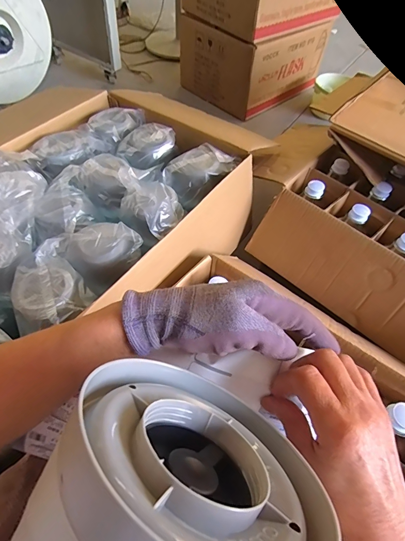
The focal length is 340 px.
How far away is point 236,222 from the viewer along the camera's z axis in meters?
0.805

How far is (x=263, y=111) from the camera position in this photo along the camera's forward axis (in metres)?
1.573

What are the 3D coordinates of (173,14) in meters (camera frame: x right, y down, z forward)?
(-0.155, -1.387, 1.830)

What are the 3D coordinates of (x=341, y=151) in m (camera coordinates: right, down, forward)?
(0.351, -0.300, 0.851)

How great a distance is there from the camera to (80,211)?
63.2cm

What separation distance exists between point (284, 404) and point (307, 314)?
0.073m

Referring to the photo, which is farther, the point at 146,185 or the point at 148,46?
the point at 148,46

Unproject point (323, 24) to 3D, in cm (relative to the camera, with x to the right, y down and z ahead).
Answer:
(54.4, -110.5, 151.6)

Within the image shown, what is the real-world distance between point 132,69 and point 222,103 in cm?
52.8

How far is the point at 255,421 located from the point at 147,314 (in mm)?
105

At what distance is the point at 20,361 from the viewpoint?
243 mm

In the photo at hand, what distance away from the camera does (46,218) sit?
622mm

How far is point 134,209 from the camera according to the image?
64.4 centimetres

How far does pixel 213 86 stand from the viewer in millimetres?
1542

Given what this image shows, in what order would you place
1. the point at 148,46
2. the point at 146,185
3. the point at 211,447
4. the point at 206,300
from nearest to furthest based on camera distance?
the point at 211,447
the point at 206,300
the point at 146,185
the point at 148,46

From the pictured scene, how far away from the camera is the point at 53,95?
0.918 meters

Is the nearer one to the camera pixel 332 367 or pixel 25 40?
pixel 332 367

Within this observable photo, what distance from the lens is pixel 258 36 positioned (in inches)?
51.21

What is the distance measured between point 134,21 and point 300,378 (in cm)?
235.6

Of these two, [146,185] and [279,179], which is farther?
[279,179]

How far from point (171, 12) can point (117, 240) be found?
1.838 meters

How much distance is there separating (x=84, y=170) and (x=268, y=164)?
1.522 feet

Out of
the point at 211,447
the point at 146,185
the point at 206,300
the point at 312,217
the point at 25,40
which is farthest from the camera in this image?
the point at 25,40
